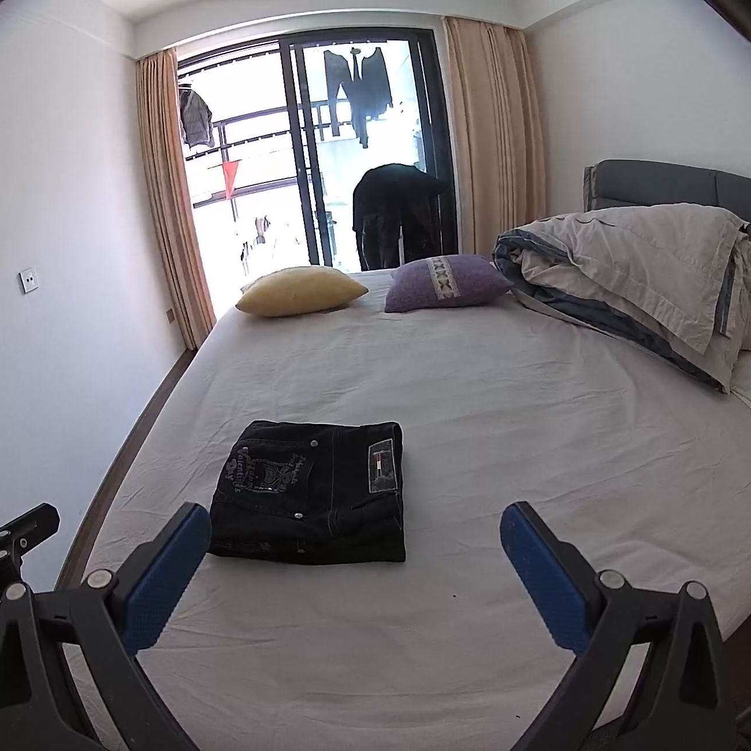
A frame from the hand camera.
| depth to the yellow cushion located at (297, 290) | 117 cm |
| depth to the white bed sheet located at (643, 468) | 44 cm |
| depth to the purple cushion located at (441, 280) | 116 cm |
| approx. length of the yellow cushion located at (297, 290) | 41 cm |
